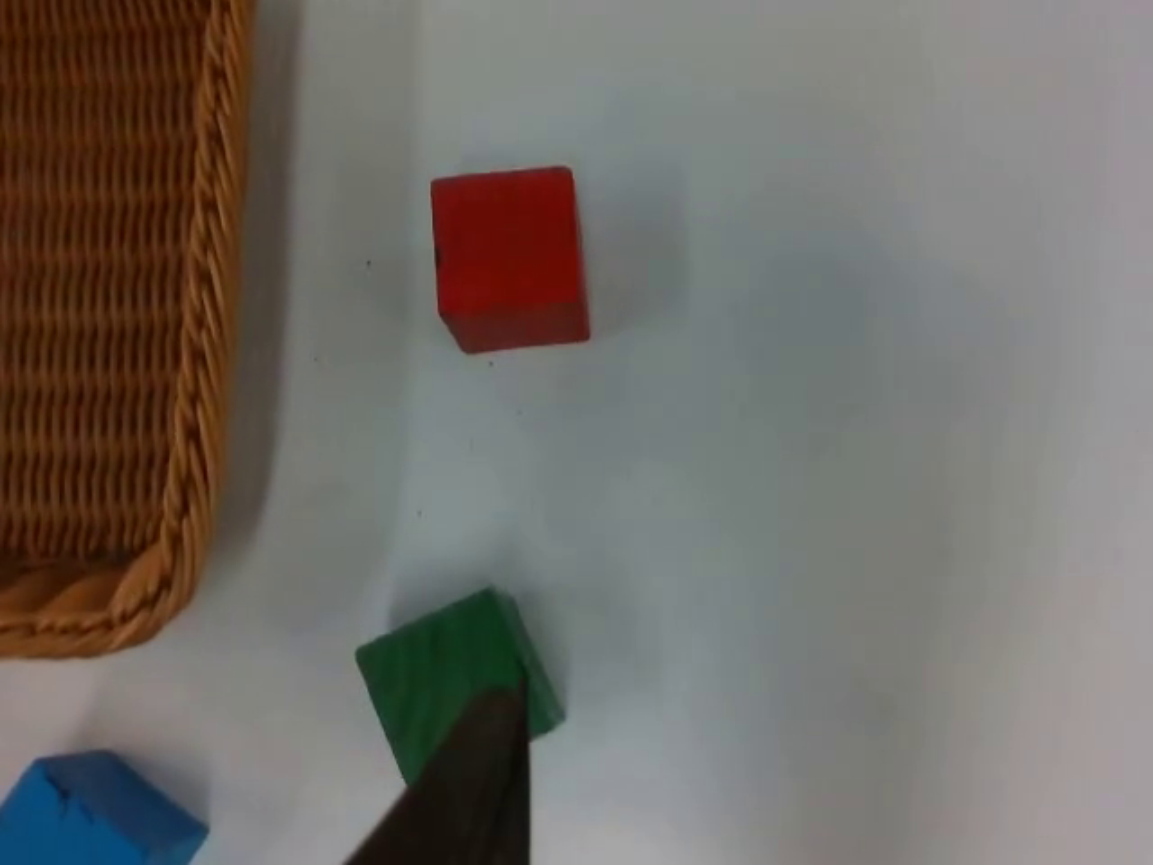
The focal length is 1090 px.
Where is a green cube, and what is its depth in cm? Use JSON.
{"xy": [471, 647], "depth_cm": 34.6}
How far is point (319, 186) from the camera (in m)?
0.433
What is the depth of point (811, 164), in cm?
41.9
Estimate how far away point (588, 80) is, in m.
0.433
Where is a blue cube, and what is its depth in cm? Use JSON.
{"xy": [78, 810], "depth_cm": 34.7}
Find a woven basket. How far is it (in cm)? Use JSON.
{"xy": [121, 91], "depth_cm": 43.5}
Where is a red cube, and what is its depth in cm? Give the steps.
Location: (507, 226)
Opposite edges: (499, 174), (517, 346)
Span in pixels = √((517 − 499)² + (346 − 174)²) = 173 px
Real span ≈ 6.1 cm
Depth = focal length × real span / span in pixels = 1090 × 6.1 / 173 = 38.4 cm
